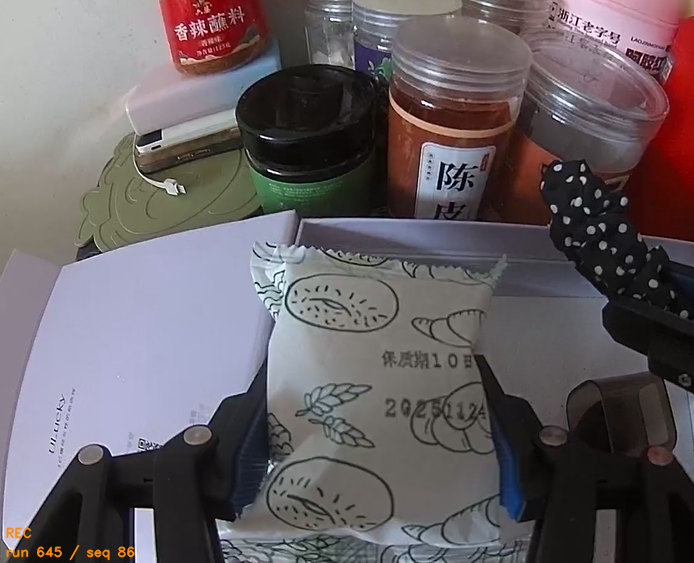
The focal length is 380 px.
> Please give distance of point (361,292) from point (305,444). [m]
0.040m
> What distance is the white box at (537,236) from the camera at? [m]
0.153m
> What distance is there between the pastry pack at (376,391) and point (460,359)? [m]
0.023m
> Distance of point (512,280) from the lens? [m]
0.180m
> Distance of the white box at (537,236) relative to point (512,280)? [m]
0.033m
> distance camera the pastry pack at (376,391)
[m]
0.083m
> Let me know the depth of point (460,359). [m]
0.090m
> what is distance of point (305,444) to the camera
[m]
0.079m
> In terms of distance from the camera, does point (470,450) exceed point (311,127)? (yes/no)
No
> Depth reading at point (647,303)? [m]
0.093m
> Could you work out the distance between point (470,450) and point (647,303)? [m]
0.075m
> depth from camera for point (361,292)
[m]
0.098m
